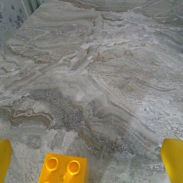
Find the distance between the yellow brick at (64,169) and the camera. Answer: 10.7 cm
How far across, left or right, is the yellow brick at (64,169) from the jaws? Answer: left 1.5 cm
